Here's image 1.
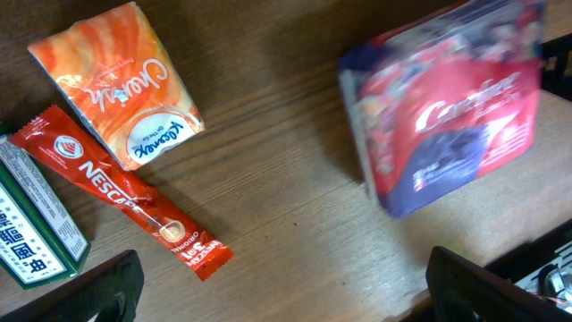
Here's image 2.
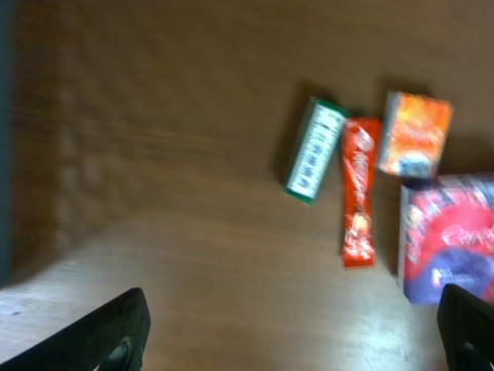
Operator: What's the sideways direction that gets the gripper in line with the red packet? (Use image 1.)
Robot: left
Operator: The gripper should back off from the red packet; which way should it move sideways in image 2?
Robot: left
